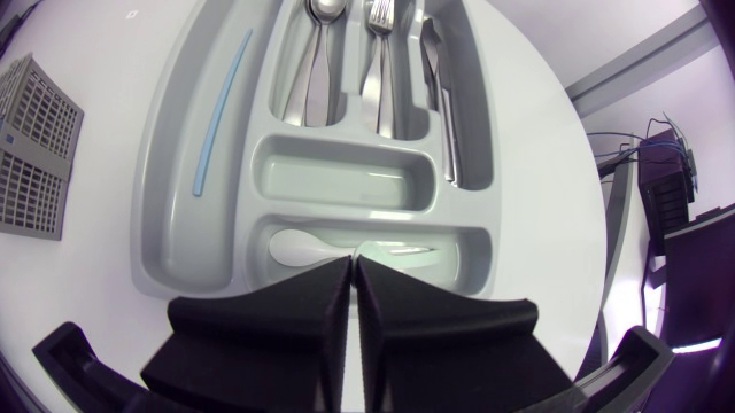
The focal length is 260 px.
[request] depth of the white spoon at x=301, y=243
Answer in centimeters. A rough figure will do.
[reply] 19 centimeters
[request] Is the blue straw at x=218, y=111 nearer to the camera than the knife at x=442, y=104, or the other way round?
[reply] the blue straw
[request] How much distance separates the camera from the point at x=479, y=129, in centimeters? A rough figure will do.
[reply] 22 centimeters
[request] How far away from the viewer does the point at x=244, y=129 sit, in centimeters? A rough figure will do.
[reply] 20 centimeters
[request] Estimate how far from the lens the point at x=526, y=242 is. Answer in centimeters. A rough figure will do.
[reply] 25 centimeters
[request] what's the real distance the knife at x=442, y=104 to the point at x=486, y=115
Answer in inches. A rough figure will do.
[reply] 2 inches
